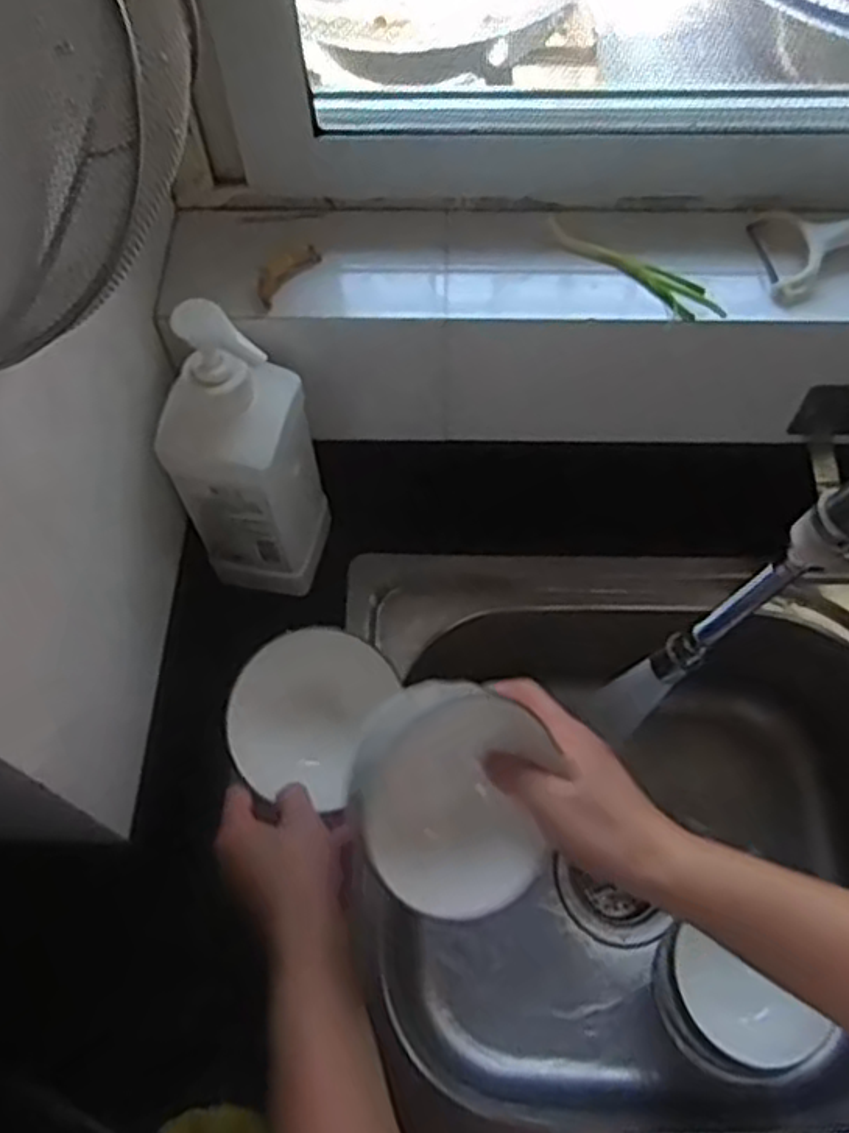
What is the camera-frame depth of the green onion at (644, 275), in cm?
61.7
